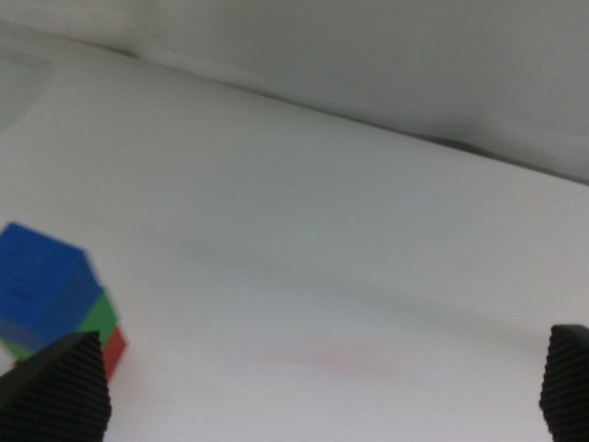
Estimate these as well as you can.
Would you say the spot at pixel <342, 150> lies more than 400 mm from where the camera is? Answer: yes
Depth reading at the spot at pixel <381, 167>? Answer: about 570 mm
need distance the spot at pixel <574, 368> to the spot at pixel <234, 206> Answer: about 439 mm
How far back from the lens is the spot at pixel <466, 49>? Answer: about 517 mm
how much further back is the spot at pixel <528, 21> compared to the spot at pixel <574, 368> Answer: about 373 mm
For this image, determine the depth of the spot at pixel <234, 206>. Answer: about 529 mm
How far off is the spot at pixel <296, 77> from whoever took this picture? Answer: about 592 mm
